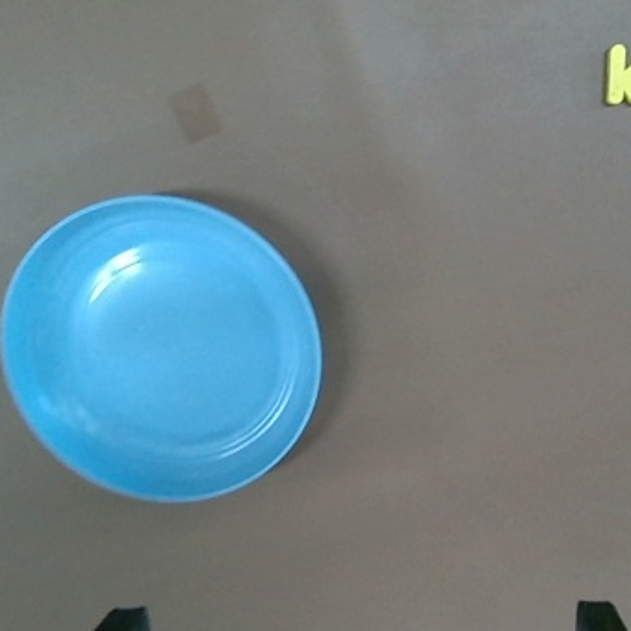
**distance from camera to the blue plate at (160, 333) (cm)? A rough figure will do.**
approx. 46 cm

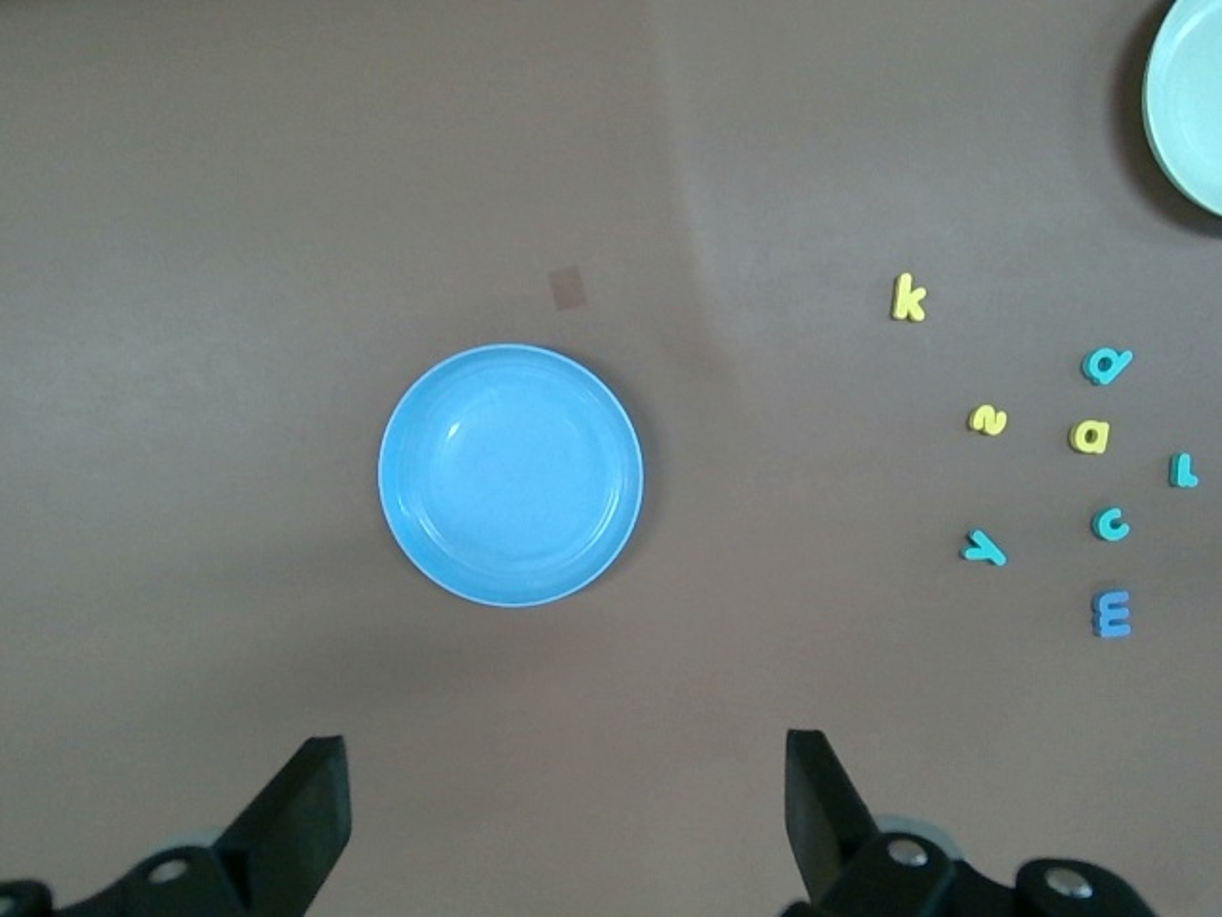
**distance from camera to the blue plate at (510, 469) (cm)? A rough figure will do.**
approx. 57 cm

